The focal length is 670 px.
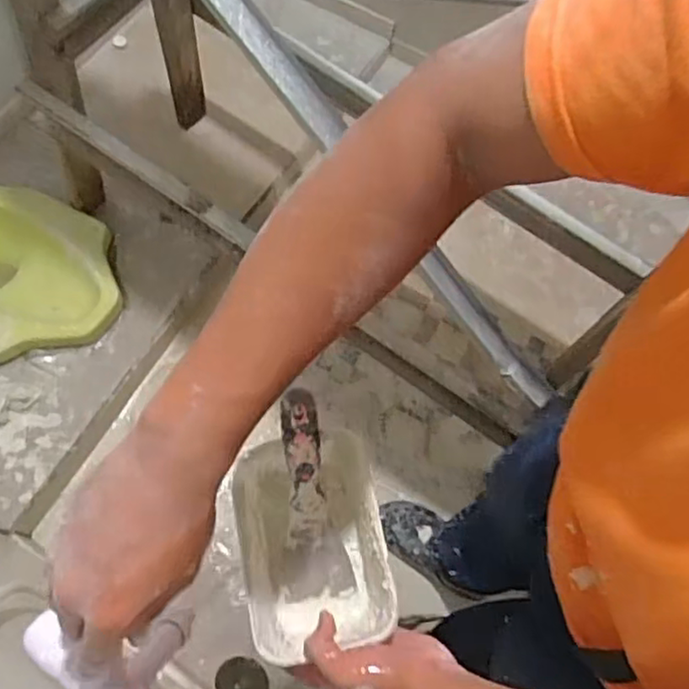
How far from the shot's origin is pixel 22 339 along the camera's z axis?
1.346 m

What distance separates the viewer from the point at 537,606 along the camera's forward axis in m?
0.997

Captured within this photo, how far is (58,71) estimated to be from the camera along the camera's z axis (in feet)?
3.489

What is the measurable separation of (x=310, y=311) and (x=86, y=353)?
1.151 metres

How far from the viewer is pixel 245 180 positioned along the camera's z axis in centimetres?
168.5

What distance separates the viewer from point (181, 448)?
361 mm

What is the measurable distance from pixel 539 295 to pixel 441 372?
671 mm

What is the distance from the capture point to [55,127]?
1141 mm

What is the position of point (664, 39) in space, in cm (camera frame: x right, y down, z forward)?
(13.4, -12.8, 27.8)

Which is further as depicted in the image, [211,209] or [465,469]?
[465,469]

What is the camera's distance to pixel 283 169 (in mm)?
1701

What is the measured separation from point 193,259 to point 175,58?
432mm

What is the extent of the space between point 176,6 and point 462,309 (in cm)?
90.4

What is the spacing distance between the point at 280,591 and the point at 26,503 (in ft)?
2.865

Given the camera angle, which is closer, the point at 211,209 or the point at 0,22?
the point at 211,209

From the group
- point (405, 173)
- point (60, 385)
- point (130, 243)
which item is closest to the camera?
point (405, 173)

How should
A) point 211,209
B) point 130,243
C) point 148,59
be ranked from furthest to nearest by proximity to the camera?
1. point 148,59
2. point 130,243
3. point 211,209

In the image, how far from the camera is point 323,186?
14.19 inches

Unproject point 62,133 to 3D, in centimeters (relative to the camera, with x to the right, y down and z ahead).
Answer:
(-48.5, -36.3, 114.4)

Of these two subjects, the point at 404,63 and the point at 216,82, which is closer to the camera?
the point at 216,82

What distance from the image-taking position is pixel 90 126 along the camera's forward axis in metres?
1.129

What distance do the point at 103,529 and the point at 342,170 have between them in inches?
9.03

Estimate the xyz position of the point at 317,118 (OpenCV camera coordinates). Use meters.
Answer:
(-0.031, -0.260, 0.765)
